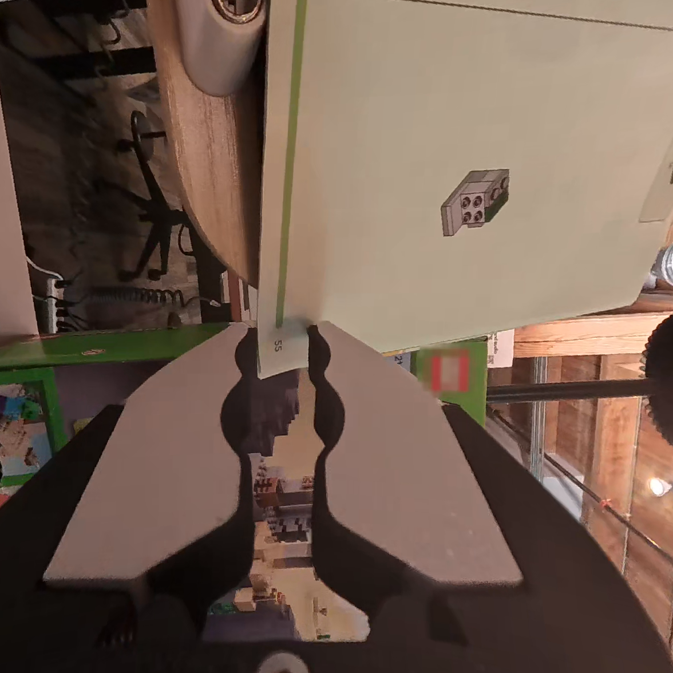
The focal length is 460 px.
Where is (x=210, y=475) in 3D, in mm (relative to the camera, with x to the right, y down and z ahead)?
(-22, 24, 76)

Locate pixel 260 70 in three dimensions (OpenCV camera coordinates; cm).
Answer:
(-1.9, -6.3, 11.2)

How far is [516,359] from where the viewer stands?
15.038 ft

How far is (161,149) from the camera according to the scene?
2711mm

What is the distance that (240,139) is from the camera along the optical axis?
119mm

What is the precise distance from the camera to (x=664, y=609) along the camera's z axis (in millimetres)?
3763

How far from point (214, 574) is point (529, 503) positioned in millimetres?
51

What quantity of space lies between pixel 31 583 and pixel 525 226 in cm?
16.5

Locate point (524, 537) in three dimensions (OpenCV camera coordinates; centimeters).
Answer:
(2.7, 3.1, 7.1)

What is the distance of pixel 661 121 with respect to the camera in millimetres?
173

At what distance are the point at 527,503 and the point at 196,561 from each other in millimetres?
53

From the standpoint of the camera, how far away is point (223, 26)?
95 mm

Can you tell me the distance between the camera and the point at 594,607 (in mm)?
63

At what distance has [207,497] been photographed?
0.235ft

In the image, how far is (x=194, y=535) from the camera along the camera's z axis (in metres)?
0.065
